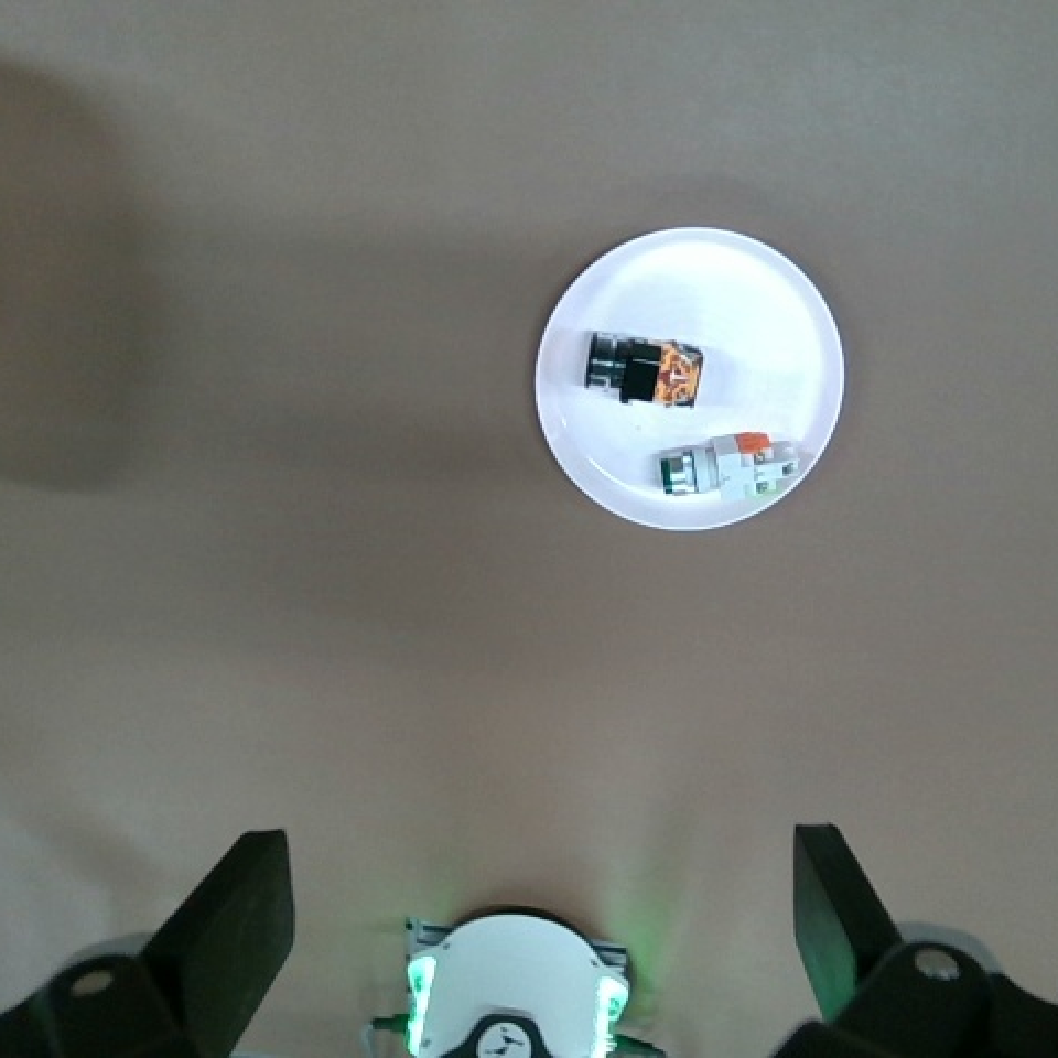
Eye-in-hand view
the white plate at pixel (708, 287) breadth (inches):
7.3
